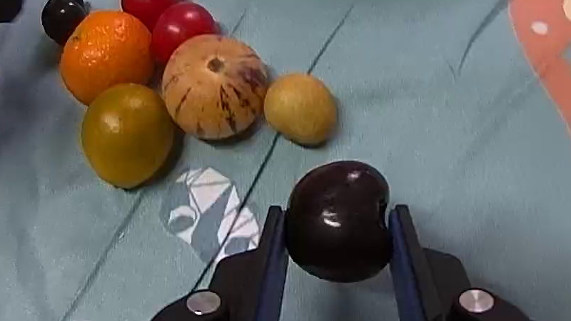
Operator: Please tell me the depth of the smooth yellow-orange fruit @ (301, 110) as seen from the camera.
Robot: 15.8 cm
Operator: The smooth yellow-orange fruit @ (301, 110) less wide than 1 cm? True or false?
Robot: false
